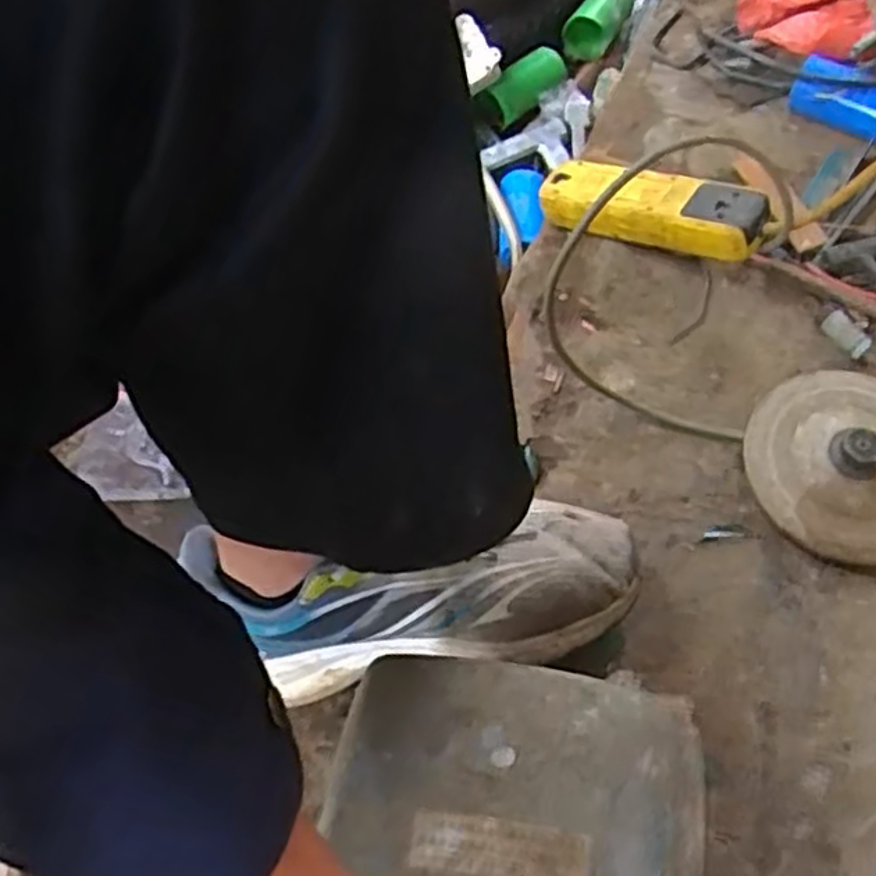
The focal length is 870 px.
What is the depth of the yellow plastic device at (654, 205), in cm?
71.5
